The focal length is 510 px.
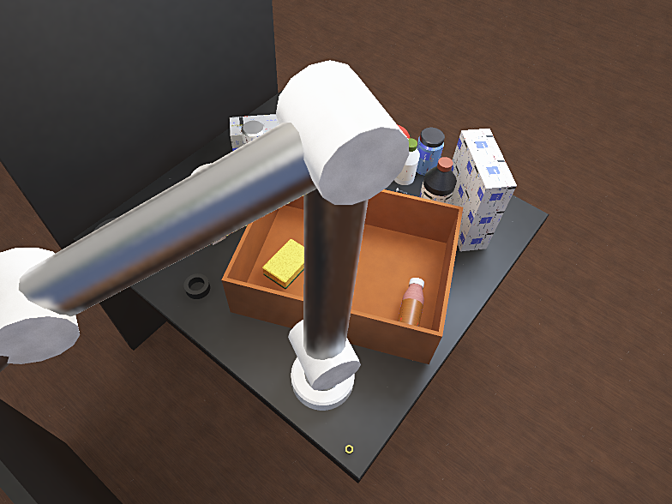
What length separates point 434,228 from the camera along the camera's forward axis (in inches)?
43.04

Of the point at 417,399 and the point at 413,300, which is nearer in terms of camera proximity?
the point at 417,399

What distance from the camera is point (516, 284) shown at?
1.90m

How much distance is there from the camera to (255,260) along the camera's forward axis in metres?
1.07

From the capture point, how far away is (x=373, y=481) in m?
1.48

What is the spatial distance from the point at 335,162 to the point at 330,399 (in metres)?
0.57

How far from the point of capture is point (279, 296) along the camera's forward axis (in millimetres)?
899

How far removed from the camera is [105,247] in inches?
19.18

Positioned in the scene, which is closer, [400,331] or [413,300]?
[400,331]

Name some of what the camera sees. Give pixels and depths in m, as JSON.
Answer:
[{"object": "box", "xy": [480, 187], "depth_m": 0.972}, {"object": "bottle", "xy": [412, 303], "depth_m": 0.981}, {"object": "sponge", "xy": [285, 264], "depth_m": 1.038}]

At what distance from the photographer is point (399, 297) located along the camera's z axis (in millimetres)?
1037

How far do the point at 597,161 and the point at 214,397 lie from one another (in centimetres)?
192.7

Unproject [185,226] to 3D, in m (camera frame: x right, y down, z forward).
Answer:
(-0.138, -0.023, 0.466)

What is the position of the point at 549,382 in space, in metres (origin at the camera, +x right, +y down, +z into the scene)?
(0.711, 0.435, 1.681)

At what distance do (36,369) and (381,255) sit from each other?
1256 millimetres

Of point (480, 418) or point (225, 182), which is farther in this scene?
point (480, 418)

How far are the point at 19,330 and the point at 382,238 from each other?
0.75 meters

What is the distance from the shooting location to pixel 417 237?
1.13 meters
